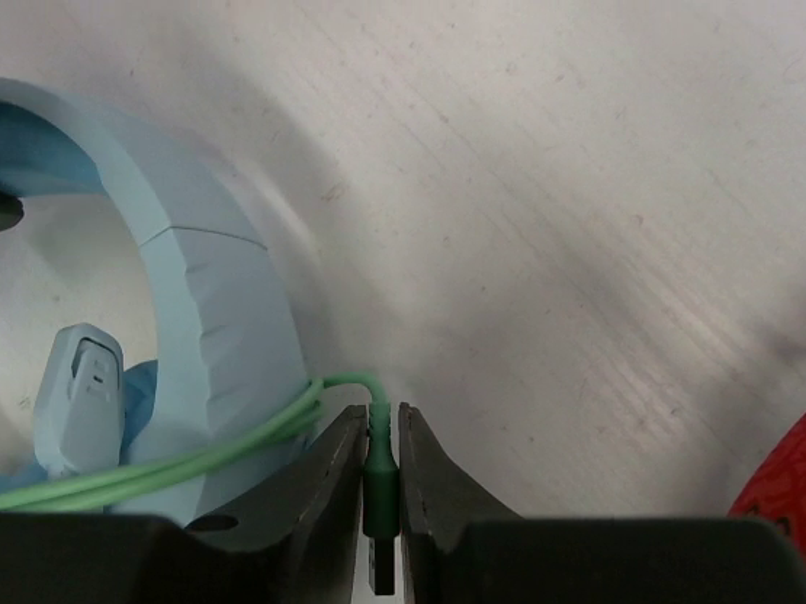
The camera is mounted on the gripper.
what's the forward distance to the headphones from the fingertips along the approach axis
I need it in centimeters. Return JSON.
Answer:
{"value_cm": 6.4}
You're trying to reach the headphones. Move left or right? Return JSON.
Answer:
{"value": "left"}
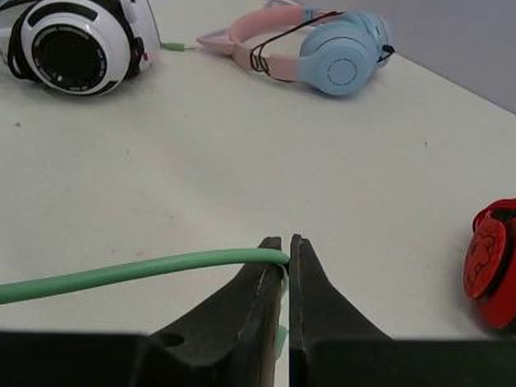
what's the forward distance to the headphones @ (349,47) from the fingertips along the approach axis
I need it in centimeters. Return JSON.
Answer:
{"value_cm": 38.8}
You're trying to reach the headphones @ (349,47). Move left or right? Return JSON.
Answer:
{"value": "right"}
